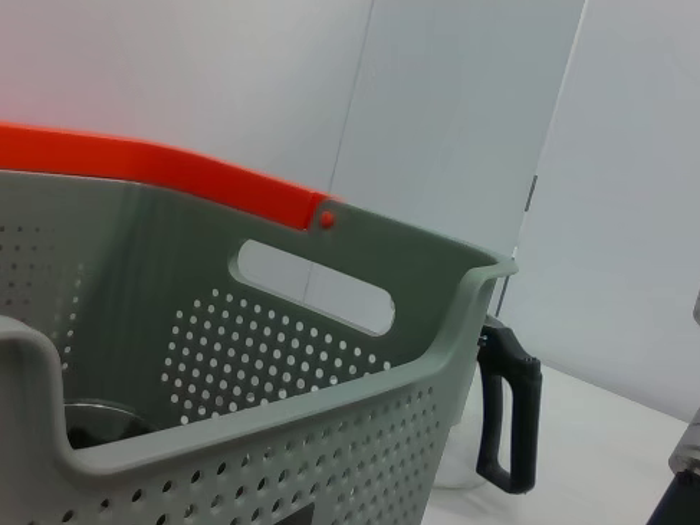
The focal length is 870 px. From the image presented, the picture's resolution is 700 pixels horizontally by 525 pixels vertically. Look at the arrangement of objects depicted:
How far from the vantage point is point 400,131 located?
76.2 cm

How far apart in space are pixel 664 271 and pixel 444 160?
28.8 centimetres

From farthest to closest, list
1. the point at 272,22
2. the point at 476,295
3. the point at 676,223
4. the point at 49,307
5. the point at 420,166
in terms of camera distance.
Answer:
the point at 676,223 > the point at 420,166 > the point at 272,22 > the point at 49,307 > the point at 476,295

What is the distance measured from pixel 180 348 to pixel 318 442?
0.820 feet

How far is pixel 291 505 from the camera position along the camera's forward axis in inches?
11.33

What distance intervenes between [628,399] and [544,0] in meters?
0.428

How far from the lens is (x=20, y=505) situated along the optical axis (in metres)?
0.196

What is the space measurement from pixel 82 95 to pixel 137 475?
327 mm

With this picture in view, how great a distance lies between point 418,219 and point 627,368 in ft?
1.033

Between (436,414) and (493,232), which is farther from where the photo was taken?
(493,232)

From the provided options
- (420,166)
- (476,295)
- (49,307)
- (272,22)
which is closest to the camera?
(476,295)

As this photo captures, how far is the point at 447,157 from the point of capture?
841 mm

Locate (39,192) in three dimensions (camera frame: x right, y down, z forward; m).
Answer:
(-0.164, -0.037, 0.469)

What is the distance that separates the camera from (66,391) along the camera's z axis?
0.514m

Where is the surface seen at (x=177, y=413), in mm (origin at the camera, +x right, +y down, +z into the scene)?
(-102, 90, 524)

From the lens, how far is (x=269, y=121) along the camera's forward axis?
624mm

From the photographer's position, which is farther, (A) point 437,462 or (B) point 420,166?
(B) point 420,166

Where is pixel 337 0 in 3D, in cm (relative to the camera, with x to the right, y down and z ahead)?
(-0.9, -19.0, 63.9)

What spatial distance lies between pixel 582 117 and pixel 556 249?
0.152m

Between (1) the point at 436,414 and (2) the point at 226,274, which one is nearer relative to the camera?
(1) the point at 436,414

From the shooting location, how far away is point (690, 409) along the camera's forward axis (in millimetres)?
930

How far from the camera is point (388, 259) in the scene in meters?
0.456

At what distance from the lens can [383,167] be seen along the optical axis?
75.7 centimetres
